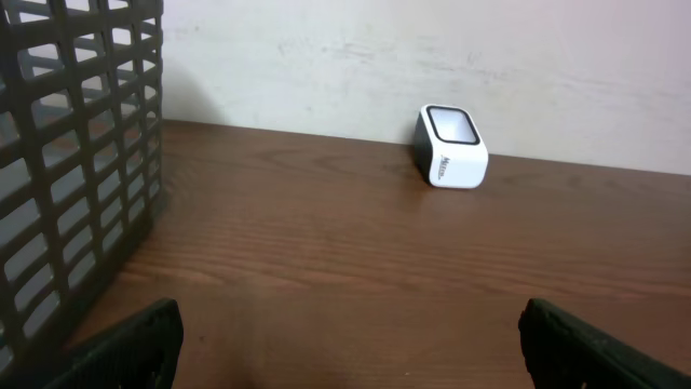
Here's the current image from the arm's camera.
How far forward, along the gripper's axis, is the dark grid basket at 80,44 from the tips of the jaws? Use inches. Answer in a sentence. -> Ignoring sideways offset, the dark grid basket at 80,44 is ahead of the fingertips along the approach axis by 5.6 in.
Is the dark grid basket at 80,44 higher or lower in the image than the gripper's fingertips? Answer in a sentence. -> In the image, the dark grid basket at 80,44 appears higher than the gripper's fingertips.
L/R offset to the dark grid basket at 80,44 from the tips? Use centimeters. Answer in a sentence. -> Lining my fingers up with the dark grid basket at 80,44 takes a sideways move of 15.0 cm to the left.
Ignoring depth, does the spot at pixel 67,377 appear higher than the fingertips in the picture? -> No.
